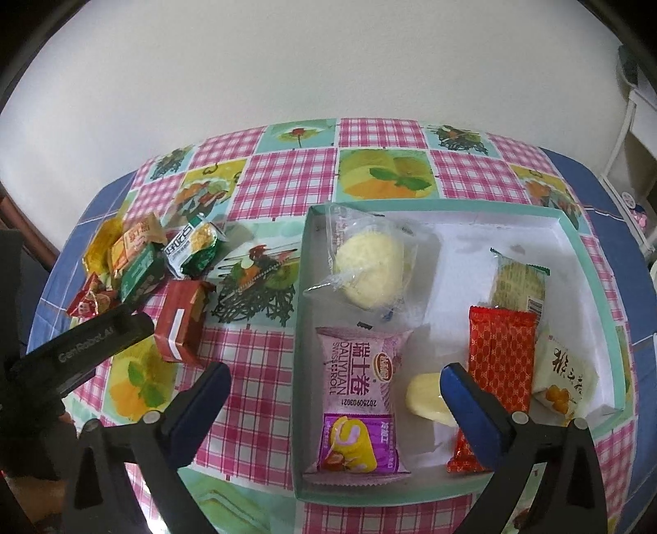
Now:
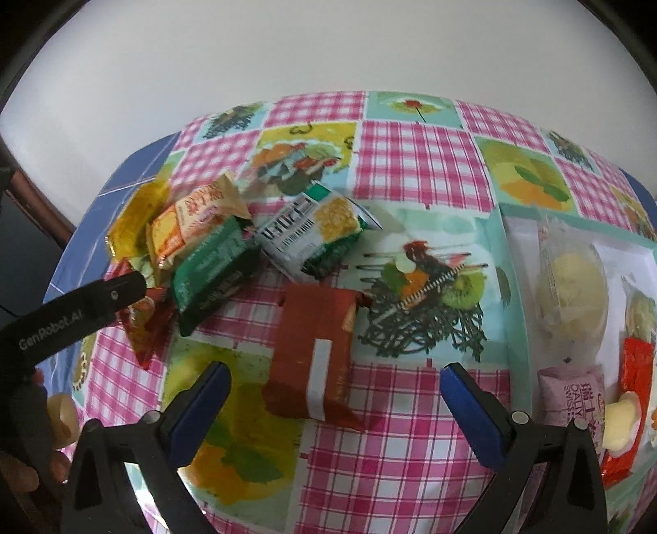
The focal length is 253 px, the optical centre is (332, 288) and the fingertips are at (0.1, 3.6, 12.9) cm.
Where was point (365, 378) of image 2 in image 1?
[210, 336]
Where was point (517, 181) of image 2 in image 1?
[366, 181]
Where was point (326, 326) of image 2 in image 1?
[183, 301]
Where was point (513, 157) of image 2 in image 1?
[373, 161]
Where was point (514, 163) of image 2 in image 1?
[371, 166]
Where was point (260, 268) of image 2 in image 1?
[165, 274]
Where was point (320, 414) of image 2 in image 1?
[178, 356]
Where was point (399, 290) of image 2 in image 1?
[238, 280]
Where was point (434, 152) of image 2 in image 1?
[295, 173]
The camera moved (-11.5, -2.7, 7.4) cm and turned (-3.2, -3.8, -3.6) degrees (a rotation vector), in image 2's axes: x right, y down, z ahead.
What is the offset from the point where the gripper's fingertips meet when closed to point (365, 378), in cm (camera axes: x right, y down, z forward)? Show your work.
Match in image 1: (210, 336)
Lens distortion: too large to triangulate
Depth: about 13.8 cm
Right of the camera: about 1.9 cm
Down from the camera: about 5.2 cm
From the fingertips = (right, down, depth) - fingertips = (1.9, 5.2, 13.8) - (0.1, 3.6, 12.9) = (1.8, 1.6, 0.9) cm
Between the fingers? maybe
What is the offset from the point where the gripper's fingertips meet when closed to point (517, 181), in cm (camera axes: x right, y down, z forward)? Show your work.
Match in image 1: (366, 181)
Lens distortion: too large to triangulate
Depth: about 17.9 cm
Right of the camera: about 17.8 cm
Down from the camera: about -10.3 cm
From the fingertips = (right, down, depth) - fingertips = (17.8, -10.3, 17.9) - (0.1, 3.6, 12.9) = (17.7, -13.9, 5.0) cm
Between the fingers? no
